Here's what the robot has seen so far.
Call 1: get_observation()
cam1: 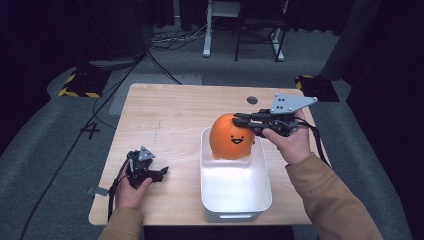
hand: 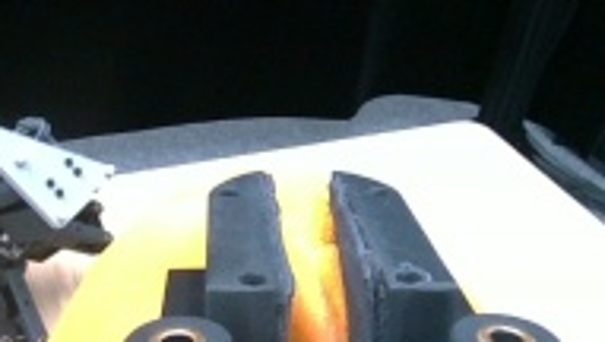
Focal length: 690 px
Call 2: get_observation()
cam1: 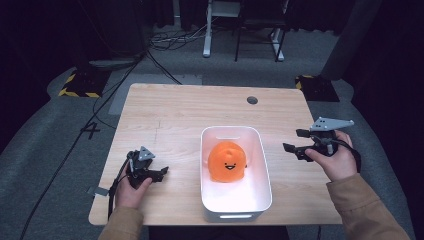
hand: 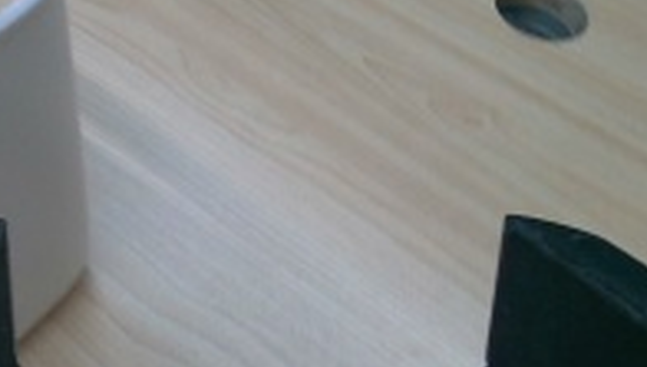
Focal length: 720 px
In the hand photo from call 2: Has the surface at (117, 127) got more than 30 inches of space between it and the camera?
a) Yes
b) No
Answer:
b)
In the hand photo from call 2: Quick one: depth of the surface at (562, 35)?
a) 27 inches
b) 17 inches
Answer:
b)
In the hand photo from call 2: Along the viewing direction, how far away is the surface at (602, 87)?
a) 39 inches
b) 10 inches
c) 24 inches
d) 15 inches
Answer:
d)
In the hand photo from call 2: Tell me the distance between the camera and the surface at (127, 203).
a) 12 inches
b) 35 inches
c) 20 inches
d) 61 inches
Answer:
a)
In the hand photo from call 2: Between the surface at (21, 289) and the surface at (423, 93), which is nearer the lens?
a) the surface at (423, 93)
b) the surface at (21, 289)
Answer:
b)
